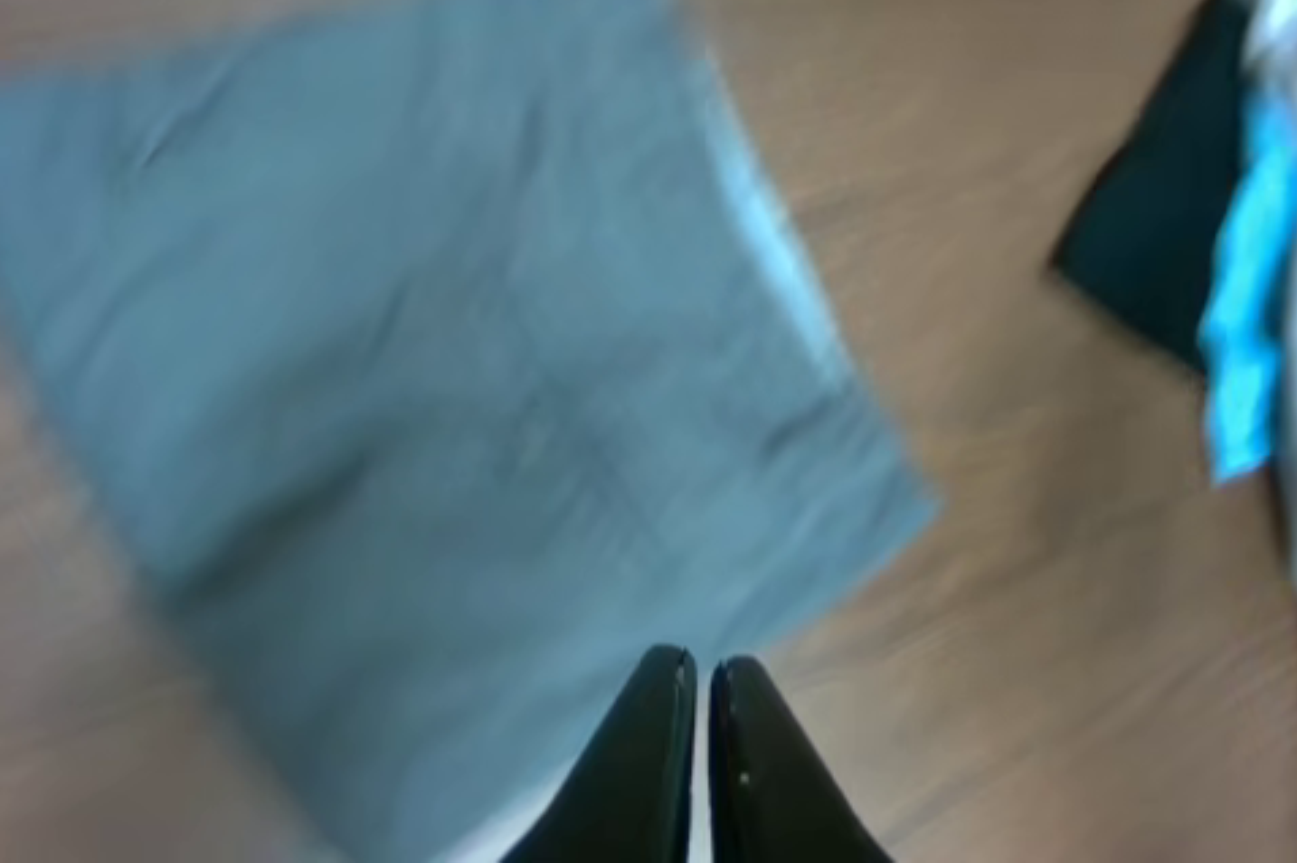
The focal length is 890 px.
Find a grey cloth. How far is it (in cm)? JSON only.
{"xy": [462, 413], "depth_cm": 34.6}
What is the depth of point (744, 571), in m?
0.384
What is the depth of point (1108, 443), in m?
0.454
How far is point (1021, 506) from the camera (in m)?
0.435
